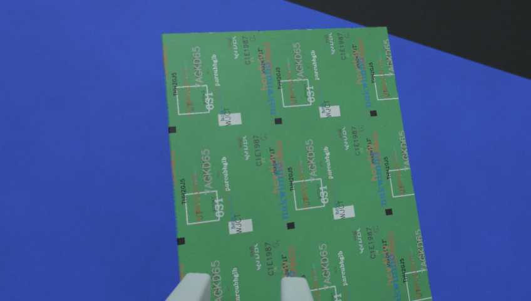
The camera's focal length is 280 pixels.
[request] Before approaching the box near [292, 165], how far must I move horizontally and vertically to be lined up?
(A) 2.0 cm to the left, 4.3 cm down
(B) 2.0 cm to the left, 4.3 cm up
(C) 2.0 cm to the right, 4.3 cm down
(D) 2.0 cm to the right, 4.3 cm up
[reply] D
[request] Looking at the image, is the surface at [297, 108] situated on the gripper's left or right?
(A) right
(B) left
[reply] A
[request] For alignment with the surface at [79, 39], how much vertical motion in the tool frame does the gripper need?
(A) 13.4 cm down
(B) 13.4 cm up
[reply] B
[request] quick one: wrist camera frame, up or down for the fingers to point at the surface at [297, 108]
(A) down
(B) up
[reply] B
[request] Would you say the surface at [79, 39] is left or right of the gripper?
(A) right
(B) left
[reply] B
